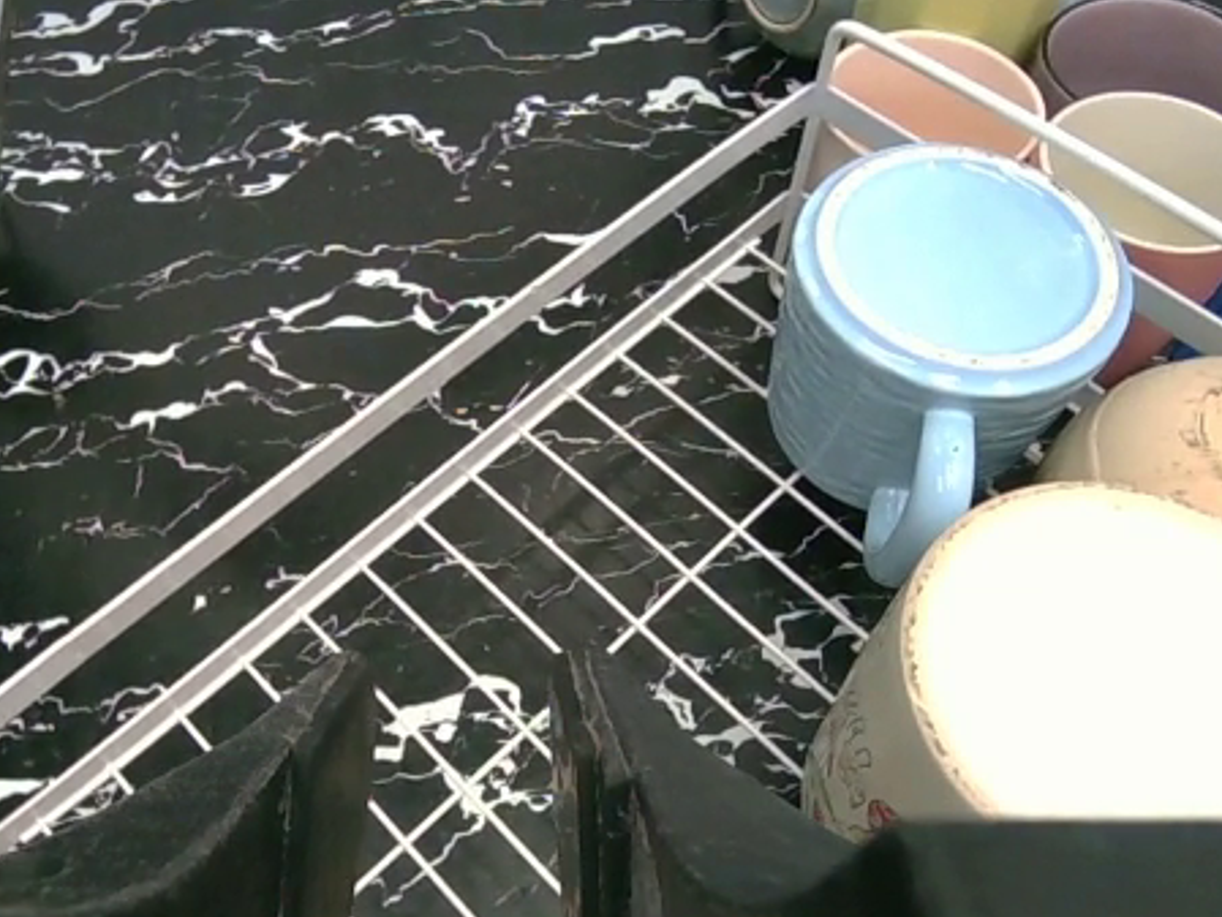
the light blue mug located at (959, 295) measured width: 11.8 centimetres
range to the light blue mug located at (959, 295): 31.7 centimetres
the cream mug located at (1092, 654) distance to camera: 23.1 centimetres
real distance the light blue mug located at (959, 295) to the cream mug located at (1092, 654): 13.1 centimetres
